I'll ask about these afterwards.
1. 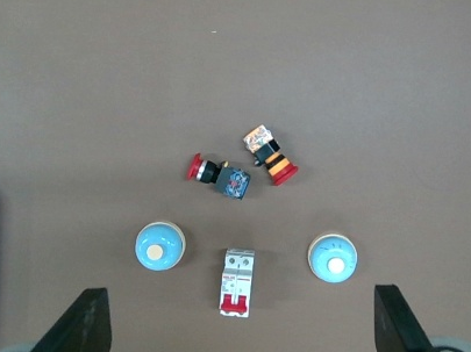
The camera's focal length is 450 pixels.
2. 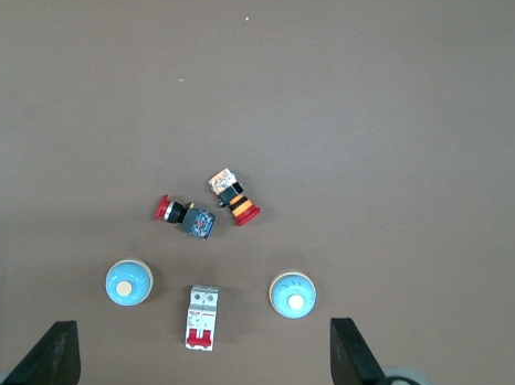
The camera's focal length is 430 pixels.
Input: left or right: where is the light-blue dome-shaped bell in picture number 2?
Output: left
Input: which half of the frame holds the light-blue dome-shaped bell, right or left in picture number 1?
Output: left
